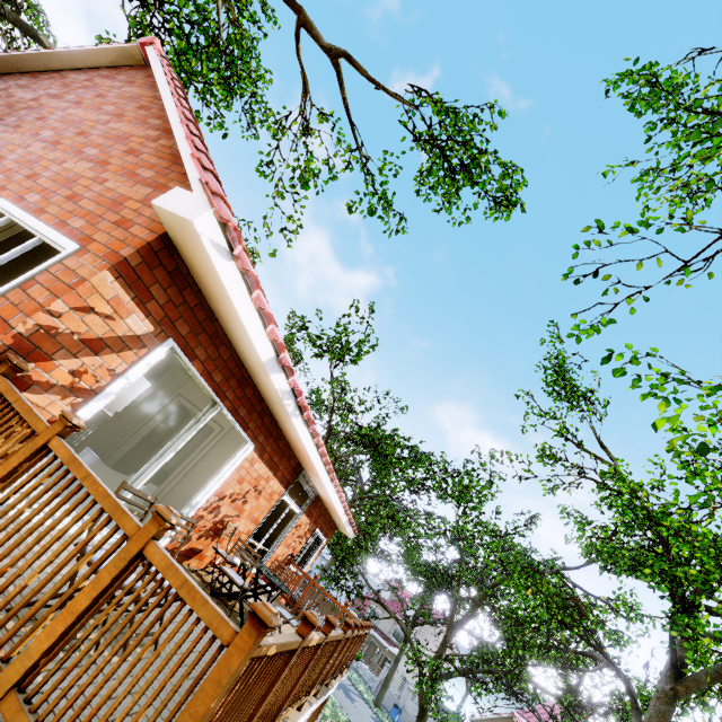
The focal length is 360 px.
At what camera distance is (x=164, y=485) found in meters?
8.15

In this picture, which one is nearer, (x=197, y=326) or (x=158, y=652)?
(x=158, y=652)

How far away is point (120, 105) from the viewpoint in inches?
224

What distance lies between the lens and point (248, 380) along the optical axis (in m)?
5.50

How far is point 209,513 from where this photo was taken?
6.23m

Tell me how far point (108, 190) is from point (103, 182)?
0.81 ft

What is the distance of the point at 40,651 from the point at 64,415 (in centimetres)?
134

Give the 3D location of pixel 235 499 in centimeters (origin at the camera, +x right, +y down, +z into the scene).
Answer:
(-234, 257, 672)

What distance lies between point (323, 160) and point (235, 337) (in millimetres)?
9762

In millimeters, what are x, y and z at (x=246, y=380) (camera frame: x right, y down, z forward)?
(-1732, 299, 5461)

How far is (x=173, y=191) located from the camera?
331 cm

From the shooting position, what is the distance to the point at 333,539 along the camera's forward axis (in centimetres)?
1844

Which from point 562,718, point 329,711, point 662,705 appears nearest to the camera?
point 662,705

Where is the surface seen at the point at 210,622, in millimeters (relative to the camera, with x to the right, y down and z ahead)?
(-723, 1253, 1732)

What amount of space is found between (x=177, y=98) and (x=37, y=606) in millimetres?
5624

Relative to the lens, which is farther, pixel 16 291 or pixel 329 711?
pixel 329 711

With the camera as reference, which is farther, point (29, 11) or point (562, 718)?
point (562, 718)

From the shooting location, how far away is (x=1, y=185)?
4328 millimetres

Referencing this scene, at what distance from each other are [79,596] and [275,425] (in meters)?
4.92

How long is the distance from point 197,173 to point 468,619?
2224 centimetres

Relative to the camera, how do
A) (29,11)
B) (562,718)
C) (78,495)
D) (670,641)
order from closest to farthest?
(78,495) → (670,641) → (29,11) → (562,718)

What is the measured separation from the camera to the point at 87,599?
1.82m

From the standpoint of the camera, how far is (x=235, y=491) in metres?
6.59
